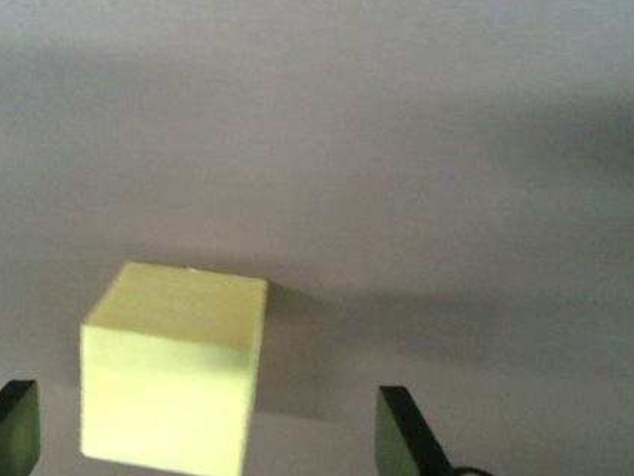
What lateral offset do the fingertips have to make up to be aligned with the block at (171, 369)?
left by 1.6 centimetres
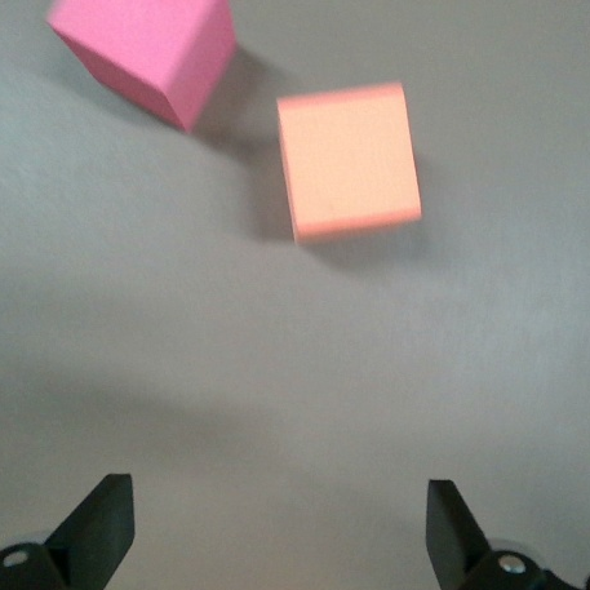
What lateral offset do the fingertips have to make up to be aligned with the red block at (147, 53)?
left by 6.5 centimetres
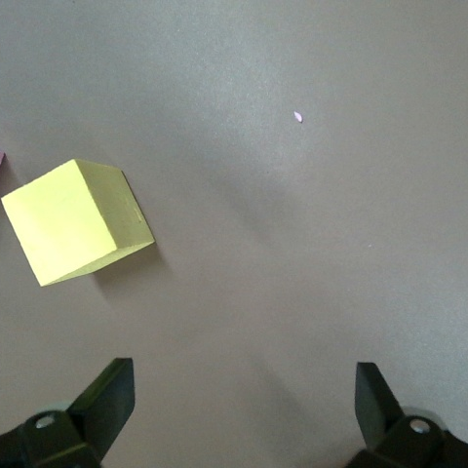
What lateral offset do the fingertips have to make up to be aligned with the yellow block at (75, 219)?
left by 11.2 centimetres
